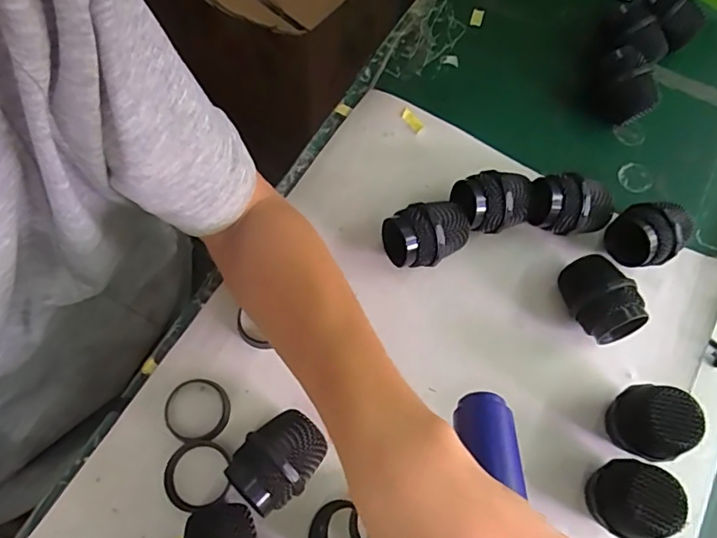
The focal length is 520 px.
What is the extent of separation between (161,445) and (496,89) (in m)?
0.42

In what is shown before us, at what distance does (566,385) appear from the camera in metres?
0.39

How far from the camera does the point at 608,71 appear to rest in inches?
17.79

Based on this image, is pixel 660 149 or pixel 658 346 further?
pixel 660 149

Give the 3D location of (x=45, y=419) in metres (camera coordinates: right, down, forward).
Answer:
(-0.268, 0.129, 0.447)

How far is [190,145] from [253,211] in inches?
2.31

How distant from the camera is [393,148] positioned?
0.46 m

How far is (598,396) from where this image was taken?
385mm

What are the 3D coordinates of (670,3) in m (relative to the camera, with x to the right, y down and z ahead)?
(0.288, -0.245, 0.479)

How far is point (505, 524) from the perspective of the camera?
195mm

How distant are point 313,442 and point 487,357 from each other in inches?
5.70

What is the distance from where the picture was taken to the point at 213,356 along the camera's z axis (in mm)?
388

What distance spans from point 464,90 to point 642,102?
0.15 metres

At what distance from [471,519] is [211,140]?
0.782 feet

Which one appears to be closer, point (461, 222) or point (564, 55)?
point (461, 222)

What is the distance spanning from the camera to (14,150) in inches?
11.04

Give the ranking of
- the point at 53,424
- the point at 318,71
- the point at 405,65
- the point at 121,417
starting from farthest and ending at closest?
the point at 318,71
the point at 405,65
the point at 53,424
the point at 121,417

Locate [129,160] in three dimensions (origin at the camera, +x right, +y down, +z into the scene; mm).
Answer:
(-120, -57, 271)

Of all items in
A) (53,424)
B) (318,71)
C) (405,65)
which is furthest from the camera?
(318,71)

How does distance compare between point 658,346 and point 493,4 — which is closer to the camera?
point 658,346

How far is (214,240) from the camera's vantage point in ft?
1.16

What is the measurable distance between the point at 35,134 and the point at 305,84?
0.73m

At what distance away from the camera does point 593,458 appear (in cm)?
36.8
